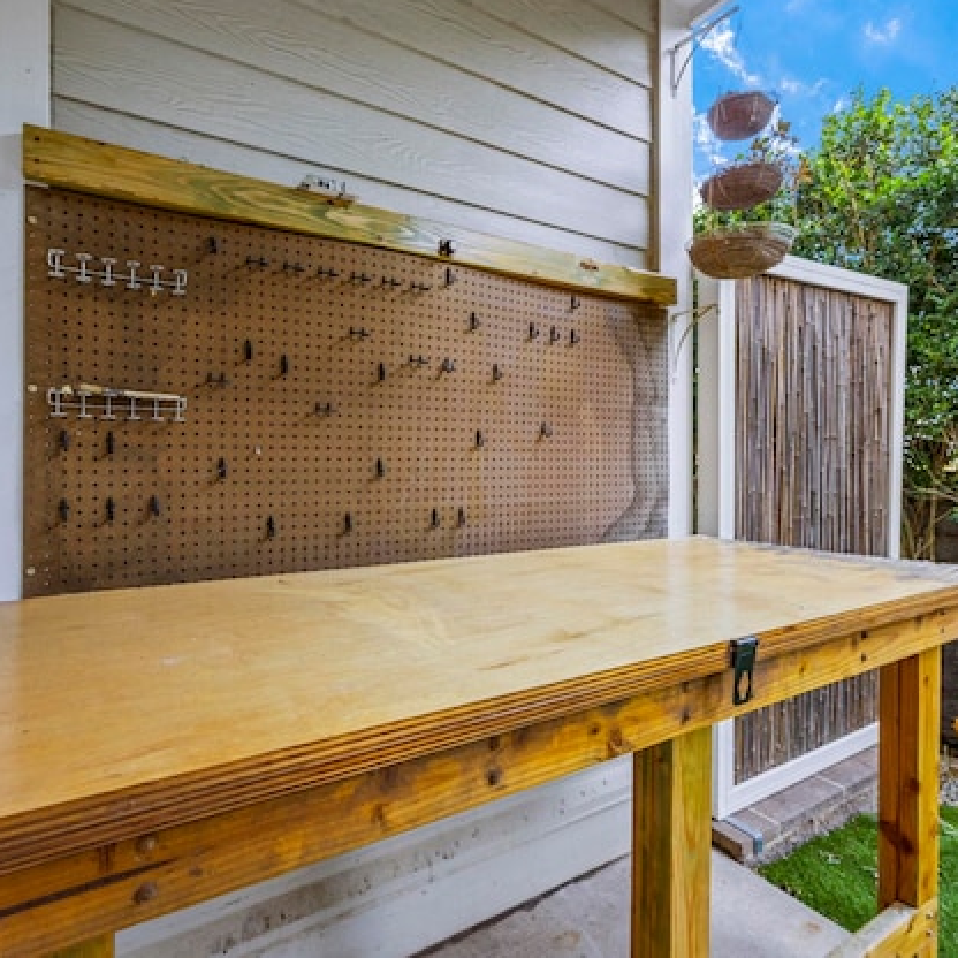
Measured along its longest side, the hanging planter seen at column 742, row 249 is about 0.41m.
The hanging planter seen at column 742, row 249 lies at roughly 2.88m from the camera.
